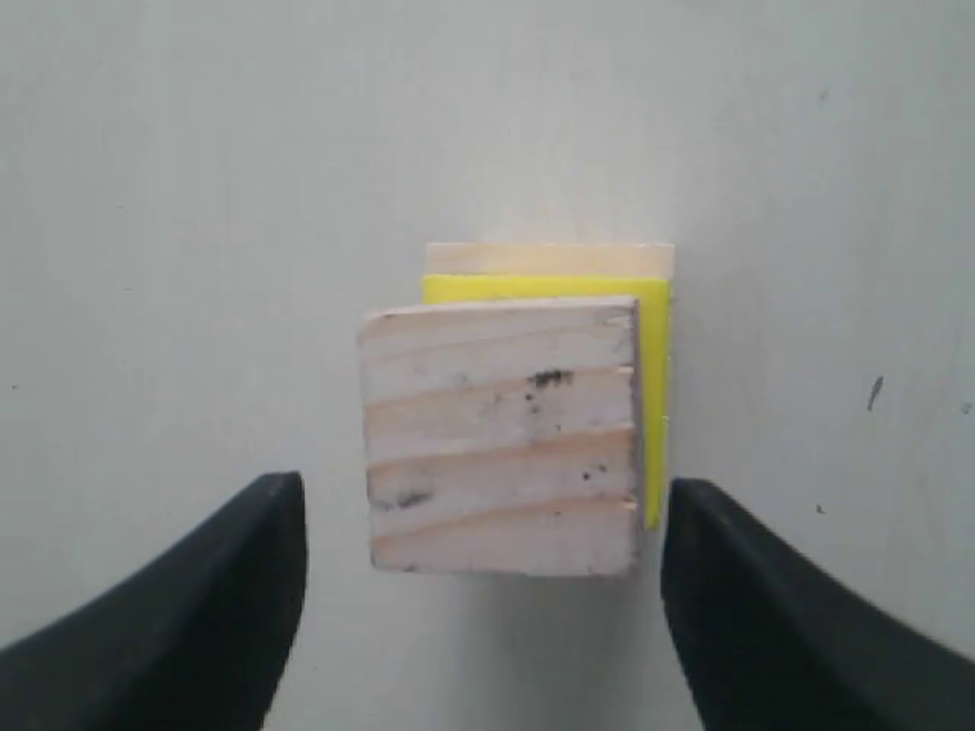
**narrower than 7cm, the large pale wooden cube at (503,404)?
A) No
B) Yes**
B)

